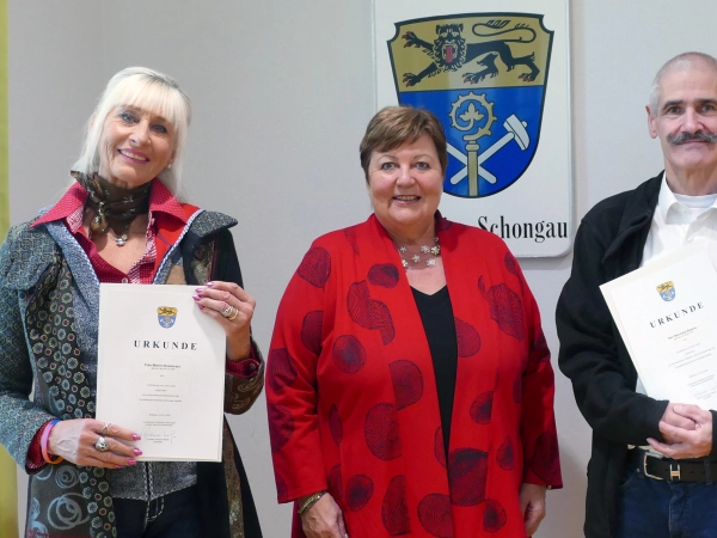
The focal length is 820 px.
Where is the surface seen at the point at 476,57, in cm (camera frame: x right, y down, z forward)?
(36, -64, 248)

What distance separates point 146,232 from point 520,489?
1.07 meters

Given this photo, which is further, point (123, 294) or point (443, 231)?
point (443, 231)

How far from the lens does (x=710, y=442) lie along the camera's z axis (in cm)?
159

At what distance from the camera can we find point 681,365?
1634 millimetres

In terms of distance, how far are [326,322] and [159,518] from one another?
0.56m

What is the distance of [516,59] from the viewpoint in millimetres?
2456

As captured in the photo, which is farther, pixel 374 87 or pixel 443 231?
pixel 374 87

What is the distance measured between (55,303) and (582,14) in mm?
1714

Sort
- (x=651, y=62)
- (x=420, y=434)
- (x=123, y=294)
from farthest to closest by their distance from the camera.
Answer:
(x=651, y=62) > (x=420, y=434) > (x=123, y=294)

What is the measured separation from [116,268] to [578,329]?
3.29 ft

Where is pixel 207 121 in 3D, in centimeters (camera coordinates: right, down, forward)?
(-50, -49, 275)

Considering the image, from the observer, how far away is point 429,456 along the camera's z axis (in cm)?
182

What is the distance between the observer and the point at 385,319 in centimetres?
188

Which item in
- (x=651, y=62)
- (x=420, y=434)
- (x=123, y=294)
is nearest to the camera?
(x=123, y=294)

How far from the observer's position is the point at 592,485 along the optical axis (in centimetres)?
183

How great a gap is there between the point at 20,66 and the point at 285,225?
905 mm

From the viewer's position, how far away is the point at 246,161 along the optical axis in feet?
8.93

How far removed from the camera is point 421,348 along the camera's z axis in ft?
6.07

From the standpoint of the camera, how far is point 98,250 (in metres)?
1.69

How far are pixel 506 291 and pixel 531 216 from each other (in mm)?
563

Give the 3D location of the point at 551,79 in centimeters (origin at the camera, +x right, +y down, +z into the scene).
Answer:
(58, -57, 243)
